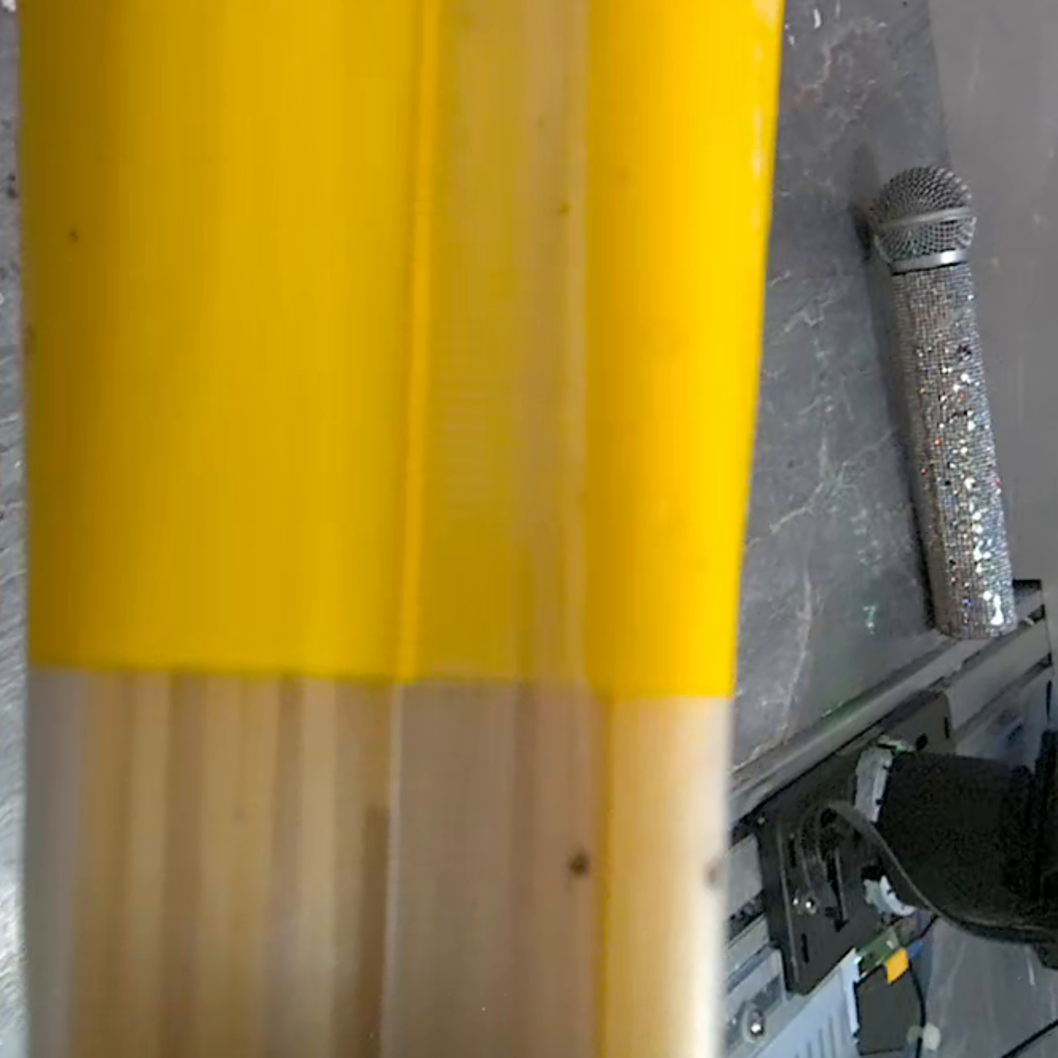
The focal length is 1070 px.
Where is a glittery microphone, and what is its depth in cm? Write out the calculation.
Pixel: (920, 215)
Edge pixels: (915, 168), (967, 636)
Size in pixels = √((967 − 915)² + (636 − 168)²) = 471 px
Physical size ≈ 23.3 cm
Depth = focal length × physical size / size in pixels = 1070 × 23.3 / 471 = 52.9 cm
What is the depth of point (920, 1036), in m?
0.51
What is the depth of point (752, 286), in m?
0.06
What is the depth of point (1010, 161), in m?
0.72
